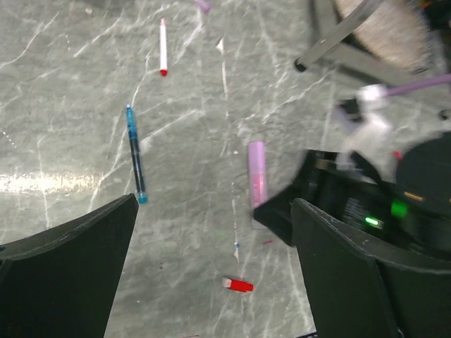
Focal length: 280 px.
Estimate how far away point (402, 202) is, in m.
0.178
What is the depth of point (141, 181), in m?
0.322
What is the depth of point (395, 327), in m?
0.063
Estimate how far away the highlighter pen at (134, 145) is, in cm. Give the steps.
True size ~ 12.1 cm
Edge pixels: (128, 104), (143, 203)
Apparent size = sqrt((143 - 128)**2 + (203 - 104)**2) = 100 px
Distance from the camera = focal length * true size / apparent size = 280 * 12.1 / 100 = 33.9 cm
